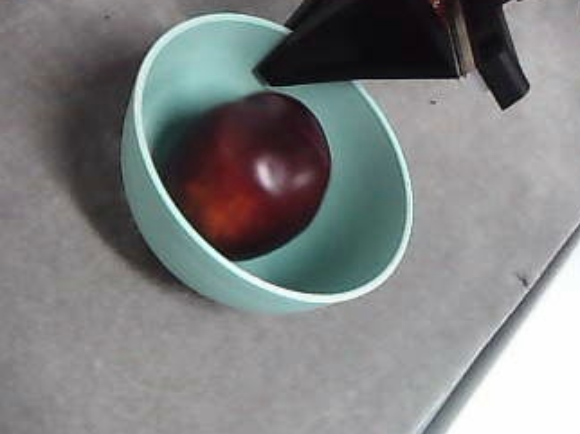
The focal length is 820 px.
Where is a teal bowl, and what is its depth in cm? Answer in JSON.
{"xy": [375, 249], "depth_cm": 32.0}
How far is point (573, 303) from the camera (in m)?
0.44
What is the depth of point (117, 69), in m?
0.35
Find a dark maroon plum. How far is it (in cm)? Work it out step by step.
Location: (244, 175)
Edge pixels: (208, 111), (300, 233)
Span in the image = sqrt((300 - 208)^2 + (233 - 111)^2) = 153 px
Actual span: about 5.8 cm
Distance from the camera = focal length * actual span / span in the image = 820 * 5.8 / 153 = 31.1 cm
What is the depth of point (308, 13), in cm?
32.6
